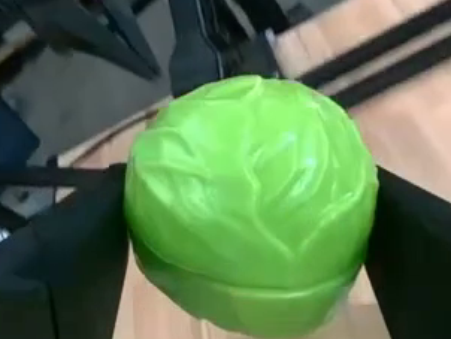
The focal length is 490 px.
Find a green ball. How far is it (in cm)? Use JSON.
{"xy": [254, 178], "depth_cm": 8.0}
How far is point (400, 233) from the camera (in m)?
0.082
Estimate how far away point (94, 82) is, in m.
2.290
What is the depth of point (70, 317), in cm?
6.7
